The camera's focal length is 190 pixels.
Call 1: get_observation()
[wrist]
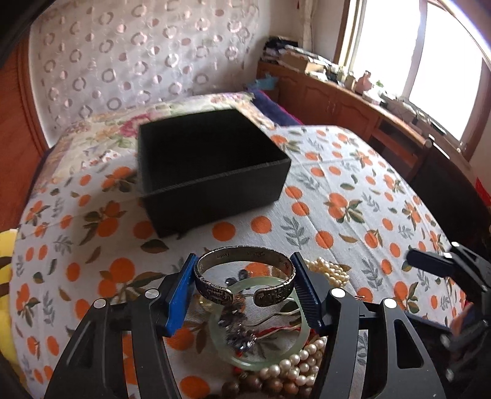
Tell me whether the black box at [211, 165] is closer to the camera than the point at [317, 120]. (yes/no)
Yes.
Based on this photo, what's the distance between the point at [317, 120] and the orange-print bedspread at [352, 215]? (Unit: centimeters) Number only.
147.7
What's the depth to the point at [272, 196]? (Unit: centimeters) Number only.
18.6
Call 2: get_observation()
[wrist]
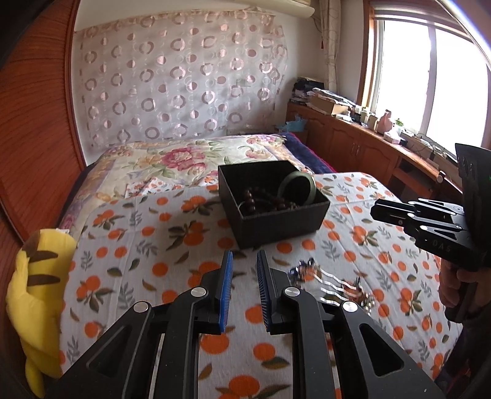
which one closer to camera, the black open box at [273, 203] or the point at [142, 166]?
black open box at [273, 203]
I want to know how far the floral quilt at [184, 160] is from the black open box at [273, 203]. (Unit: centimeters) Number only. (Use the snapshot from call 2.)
88.2
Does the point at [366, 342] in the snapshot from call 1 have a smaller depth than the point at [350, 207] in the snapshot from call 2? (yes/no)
Yes.
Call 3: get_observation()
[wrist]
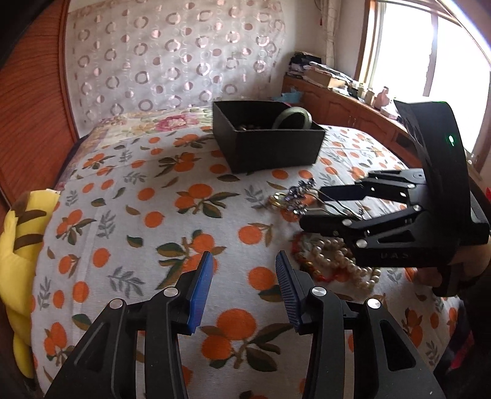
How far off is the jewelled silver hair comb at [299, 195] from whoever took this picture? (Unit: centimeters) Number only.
19.3
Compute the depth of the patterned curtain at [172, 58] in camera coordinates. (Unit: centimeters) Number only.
132.2
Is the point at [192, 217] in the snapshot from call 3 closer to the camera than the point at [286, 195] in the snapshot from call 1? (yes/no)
Yes.
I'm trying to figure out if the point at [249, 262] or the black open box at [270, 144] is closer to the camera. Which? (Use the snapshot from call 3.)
point at [249, 262]
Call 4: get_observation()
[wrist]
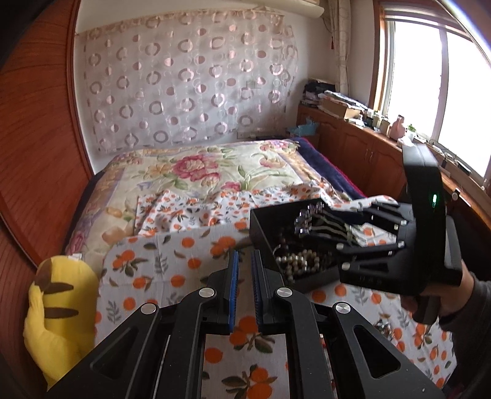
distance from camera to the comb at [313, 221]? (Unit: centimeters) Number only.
21.7
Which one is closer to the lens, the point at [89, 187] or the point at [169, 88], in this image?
point at [89, 187]
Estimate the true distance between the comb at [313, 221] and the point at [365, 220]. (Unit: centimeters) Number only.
6.6
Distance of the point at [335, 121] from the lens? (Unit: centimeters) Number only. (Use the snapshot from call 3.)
142.4
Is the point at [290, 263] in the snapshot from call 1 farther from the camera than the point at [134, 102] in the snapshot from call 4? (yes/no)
No.
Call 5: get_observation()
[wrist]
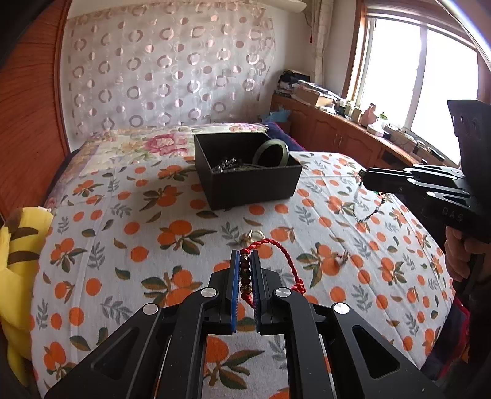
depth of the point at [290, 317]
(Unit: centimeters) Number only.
6.3
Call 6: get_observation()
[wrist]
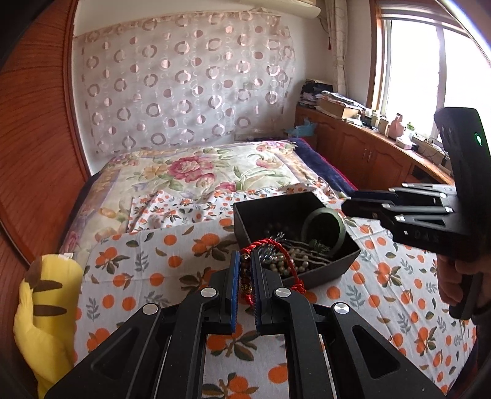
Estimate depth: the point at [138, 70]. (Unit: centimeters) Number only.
123.0
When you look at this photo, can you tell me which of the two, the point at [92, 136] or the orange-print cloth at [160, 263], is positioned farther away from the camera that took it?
point at [92, 136]
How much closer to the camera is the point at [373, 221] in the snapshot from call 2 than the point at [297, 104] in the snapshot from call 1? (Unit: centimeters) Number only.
120.3
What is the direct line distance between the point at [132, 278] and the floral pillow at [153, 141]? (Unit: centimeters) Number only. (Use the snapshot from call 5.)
107.9
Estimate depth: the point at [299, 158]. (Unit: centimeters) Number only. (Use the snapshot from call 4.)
119.9
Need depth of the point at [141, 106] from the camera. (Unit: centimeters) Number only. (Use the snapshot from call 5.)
153.1
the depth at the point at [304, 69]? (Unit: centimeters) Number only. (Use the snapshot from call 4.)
168.1
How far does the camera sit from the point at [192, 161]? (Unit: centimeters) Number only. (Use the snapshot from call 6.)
109.4
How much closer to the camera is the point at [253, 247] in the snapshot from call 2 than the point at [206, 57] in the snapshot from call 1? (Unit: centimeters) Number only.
118.4
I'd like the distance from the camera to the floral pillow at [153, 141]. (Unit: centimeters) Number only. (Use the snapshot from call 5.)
101.0
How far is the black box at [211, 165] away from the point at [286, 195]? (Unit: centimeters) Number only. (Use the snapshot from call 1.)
9.6
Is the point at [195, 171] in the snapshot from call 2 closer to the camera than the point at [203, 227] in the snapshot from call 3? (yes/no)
No.
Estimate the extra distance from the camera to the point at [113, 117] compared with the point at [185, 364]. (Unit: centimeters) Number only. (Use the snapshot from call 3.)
90.1
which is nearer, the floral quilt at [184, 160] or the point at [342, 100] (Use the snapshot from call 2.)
floral quilt at [184, 160]
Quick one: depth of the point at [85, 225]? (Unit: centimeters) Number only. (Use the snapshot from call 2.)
24.2
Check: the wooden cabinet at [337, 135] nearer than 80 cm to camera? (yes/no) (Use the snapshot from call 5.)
No.
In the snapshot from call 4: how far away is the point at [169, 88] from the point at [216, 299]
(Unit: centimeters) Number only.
198.6
